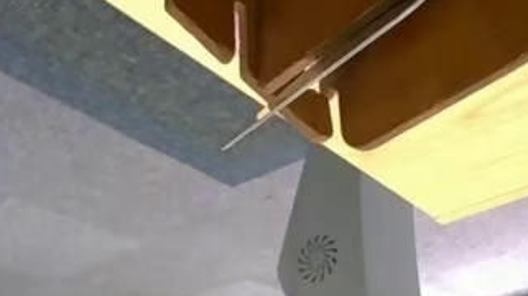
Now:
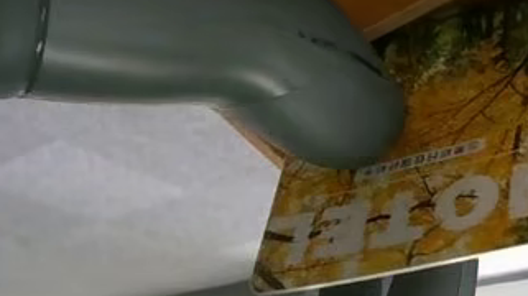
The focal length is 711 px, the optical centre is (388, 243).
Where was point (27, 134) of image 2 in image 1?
out of view
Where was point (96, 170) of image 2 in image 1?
[49, 227]
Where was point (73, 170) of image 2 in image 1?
[25, 228]
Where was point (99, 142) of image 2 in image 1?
[52, 198]
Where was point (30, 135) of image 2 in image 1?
out of view
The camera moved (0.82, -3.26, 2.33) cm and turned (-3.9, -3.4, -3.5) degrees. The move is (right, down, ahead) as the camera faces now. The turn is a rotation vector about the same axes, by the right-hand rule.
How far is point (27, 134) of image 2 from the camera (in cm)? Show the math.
Same point in image 1: out of view, so can't triangulate
Depth by eye ~ 209.7 cm
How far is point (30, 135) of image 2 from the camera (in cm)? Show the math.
Same point in image 1: out of view, so can't triangulate
Depth by eye ~ 211.2 cm
